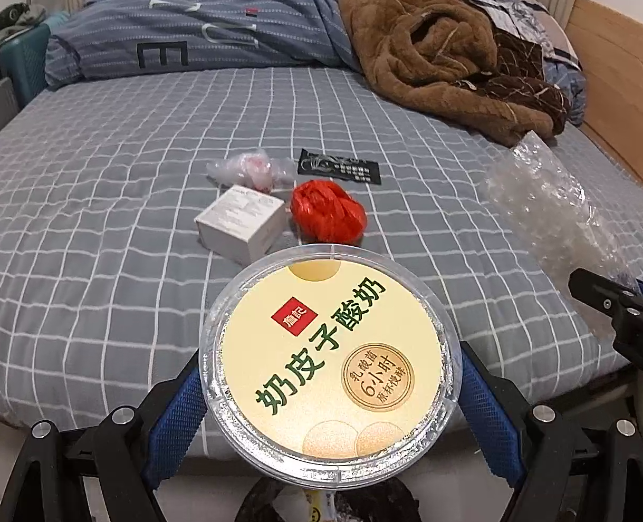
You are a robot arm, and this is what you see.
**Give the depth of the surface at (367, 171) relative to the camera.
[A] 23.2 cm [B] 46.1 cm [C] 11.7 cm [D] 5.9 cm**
[B] 46.1 cm

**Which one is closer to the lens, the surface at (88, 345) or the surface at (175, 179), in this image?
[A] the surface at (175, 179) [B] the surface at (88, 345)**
[B] the surface at (88, 345)

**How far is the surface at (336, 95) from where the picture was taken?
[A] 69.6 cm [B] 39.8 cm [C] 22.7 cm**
[A] 69.6 cm

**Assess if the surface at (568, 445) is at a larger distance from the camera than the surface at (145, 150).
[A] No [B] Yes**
[A] No

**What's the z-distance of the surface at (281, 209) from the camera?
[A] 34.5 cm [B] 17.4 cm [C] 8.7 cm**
[A] 34.5 cm

